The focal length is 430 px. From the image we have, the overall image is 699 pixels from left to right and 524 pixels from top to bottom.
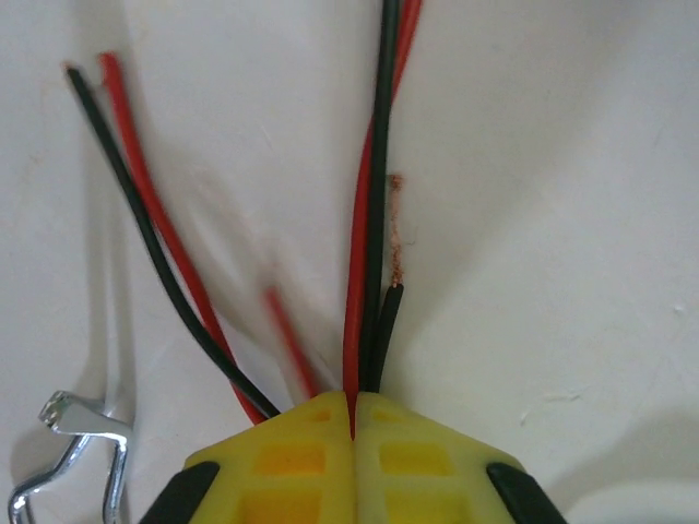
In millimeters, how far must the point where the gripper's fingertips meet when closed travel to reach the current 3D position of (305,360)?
16

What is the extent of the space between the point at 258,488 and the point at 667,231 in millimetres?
79

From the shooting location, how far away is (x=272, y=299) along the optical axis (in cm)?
9.6

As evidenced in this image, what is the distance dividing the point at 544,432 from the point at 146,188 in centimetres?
10.1

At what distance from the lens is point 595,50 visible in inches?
2.74

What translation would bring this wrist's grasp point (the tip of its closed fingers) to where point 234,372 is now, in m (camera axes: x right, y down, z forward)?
(-0.028, -0.007, 0.008)

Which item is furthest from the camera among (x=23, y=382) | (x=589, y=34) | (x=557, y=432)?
(x=23, y=382)

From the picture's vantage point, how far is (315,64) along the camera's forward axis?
0.263 feet

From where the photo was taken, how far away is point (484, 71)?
7.4 cm

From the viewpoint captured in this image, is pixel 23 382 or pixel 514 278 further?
pixel 23 382

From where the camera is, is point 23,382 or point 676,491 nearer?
point 676,491

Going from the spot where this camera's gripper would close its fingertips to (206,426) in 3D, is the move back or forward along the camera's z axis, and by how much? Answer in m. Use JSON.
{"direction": "forward", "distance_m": 0.018}

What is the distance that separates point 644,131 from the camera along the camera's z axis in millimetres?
71

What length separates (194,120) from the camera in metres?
0.089

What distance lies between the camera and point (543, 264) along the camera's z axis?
0.081 m

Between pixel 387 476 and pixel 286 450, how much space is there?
20 mm

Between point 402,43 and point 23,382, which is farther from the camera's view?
point 23,382

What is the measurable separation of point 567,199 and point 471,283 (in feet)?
0.076

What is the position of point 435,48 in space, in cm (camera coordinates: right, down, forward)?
(1.5, -3.7, 7.5)

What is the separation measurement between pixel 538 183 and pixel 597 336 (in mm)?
32

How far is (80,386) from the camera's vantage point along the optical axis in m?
0.118

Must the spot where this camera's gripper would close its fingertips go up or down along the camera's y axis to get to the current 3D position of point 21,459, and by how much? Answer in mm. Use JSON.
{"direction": "down", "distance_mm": 28}

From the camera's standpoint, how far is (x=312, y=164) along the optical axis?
0.281ft

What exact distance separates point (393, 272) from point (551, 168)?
1.37 inches

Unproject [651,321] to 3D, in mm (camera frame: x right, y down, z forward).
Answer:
(57, 11, 79)

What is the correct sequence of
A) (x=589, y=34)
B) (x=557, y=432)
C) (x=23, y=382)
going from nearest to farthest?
(x=589, y=34) < (x=557, y=432) < (x=23, y=382)

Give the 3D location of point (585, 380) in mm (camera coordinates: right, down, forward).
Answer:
(48, 24, 85)
